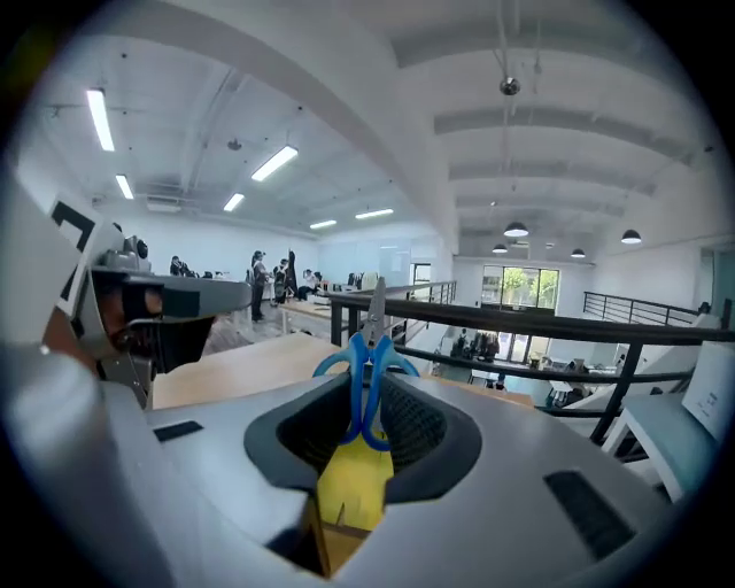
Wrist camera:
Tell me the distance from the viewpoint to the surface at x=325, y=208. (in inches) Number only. 242.2
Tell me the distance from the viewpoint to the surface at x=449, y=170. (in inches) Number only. 141.0
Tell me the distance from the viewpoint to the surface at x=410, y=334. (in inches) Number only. 93.7
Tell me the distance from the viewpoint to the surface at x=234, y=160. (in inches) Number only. 114.1
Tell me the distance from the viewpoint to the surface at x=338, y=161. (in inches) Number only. 139.0
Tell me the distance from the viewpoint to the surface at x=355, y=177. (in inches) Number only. 168.1
